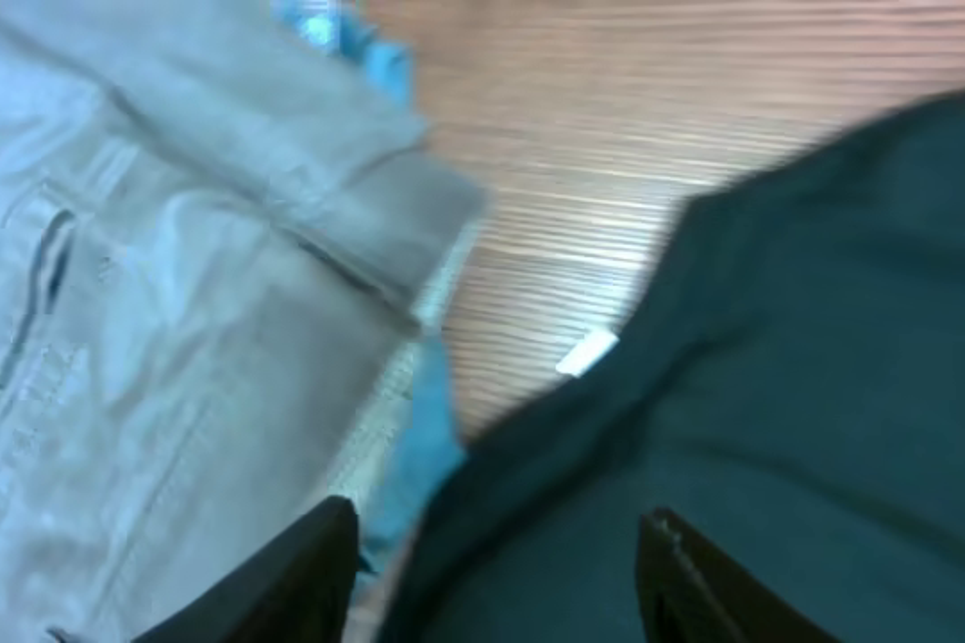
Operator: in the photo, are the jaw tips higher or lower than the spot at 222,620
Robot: higher
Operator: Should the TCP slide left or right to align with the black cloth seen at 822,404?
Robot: right
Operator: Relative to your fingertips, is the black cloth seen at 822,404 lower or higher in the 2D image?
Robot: higher
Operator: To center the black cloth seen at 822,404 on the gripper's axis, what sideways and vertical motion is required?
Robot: 14.0 centimeters to the right, 6.9 centimeters down
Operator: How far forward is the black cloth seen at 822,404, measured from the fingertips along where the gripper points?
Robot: 13.8 centimeters
